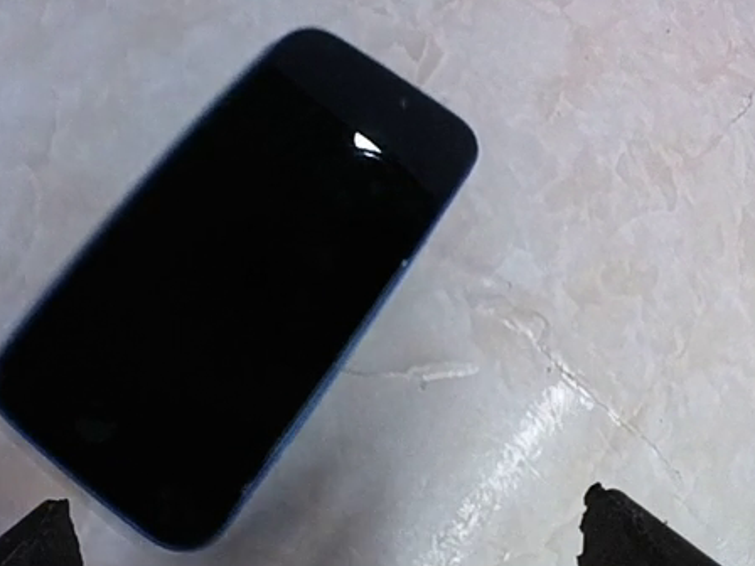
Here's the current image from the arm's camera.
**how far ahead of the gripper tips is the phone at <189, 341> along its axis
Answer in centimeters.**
I'd say 6.1 centimeters.

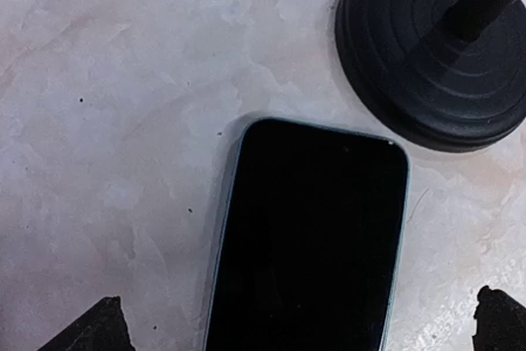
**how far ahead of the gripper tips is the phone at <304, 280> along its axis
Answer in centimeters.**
I'd say 4.6 centimeters.

